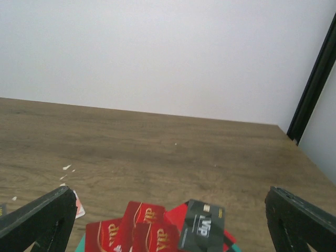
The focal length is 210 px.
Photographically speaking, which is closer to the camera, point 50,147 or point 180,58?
point 50,147

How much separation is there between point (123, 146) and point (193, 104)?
10.26 inches

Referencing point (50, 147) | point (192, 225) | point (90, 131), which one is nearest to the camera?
point (192, 225)

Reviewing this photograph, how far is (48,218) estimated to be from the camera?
0.075 m

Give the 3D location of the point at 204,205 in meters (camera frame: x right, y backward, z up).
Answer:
(0.057, -0.310, -0.121)

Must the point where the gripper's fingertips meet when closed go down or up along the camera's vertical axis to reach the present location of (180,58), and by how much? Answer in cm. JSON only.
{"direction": "up", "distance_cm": 21.4}

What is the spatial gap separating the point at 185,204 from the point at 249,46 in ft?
1.405

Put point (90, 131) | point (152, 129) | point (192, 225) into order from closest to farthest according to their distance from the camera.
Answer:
point (192, 225)
point (90, 131)
point (152, 129)

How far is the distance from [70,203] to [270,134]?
1.844ft

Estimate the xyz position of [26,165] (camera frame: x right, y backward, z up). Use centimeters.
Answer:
(-25.0, -36.0, -7.1)

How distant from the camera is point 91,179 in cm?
34.2

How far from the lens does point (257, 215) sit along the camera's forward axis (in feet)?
0.992

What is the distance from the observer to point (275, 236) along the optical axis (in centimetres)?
8.6

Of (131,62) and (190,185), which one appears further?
(131,62)

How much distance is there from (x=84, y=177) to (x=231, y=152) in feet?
0.998

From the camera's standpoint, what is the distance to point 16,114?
53.1cm

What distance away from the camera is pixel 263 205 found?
322 mm

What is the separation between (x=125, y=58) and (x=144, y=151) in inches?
10.78

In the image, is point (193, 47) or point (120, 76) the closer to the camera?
point (193, 47)

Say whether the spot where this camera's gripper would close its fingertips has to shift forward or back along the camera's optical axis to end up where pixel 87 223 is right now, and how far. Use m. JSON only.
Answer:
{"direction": "forward", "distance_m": 0.173}

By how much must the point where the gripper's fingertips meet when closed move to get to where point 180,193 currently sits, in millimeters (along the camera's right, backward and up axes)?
(20, -236, -75)

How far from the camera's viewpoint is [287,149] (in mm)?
488

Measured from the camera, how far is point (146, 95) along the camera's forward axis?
1.962 ft

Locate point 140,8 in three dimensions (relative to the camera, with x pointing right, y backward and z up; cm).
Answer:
(-6.4, -49.7, 28.8)

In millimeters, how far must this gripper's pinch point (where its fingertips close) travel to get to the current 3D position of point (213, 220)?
226

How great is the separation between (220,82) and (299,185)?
31.6cm

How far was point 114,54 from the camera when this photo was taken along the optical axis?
0.551 m
